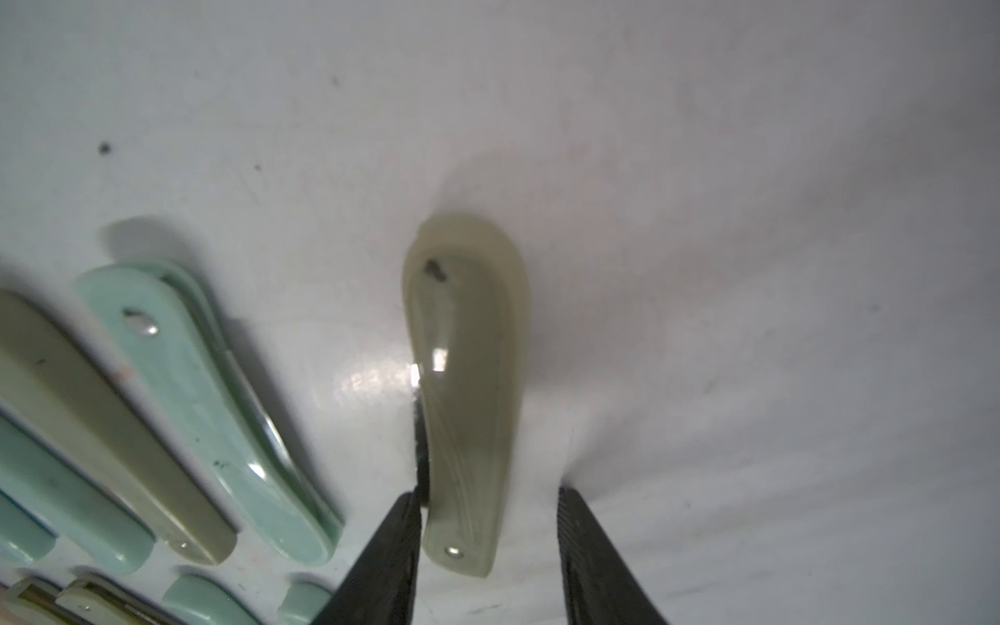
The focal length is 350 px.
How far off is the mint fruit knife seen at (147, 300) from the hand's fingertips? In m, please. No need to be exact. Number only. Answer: 0.09
